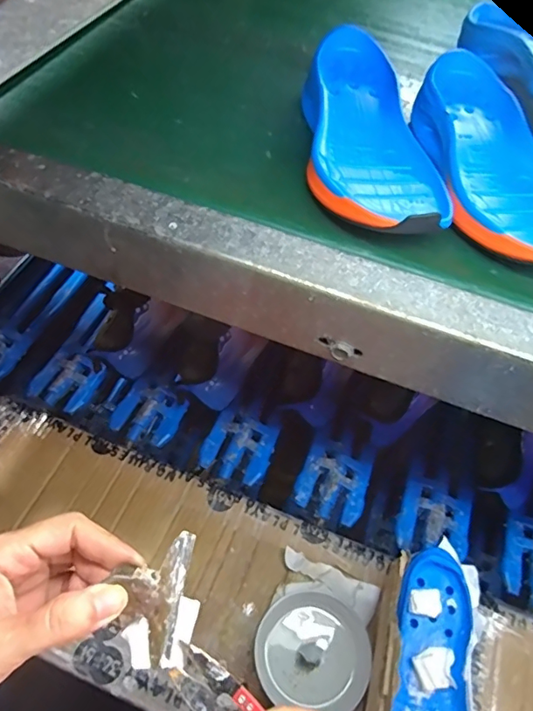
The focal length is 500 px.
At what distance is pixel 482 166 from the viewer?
0.39 m

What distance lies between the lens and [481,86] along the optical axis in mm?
425

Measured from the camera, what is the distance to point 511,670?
538 millimetres

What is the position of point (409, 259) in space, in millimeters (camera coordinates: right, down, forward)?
(99, -66, 343)

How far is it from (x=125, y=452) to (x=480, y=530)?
604 mm

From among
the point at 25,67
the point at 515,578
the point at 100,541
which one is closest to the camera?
the point at 100,541

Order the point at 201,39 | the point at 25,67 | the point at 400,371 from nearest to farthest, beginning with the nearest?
1. the point at 400,371
2. the point at 25,67
3. the point at 201,39

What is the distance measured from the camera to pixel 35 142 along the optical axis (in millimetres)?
382

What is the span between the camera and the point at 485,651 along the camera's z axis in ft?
1.80

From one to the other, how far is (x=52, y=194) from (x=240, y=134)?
15.9cm

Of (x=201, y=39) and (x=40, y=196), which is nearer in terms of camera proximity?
(x=40, y=196)

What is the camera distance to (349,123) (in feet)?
1.30

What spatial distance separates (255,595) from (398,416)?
0.967 ft

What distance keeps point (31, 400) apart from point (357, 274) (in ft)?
1.74

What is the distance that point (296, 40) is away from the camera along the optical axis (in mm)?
514

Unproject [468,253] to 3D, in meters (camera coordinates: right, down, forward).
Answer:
(0.143, -0.072, 0.352)

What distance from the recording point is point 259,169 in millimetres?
390

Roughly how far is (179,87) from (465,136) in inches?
9.86

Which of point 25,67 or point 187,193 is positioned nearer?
point 187,193

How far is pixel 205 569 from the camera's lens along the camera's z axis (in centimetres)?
57.3

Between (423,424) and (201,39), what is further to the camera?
(423,424)

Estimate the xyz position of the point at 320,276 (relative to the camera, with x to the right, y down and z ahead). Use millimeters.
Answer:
(36, -53, 331)

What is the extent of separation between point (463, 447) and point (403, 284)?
44.3cm
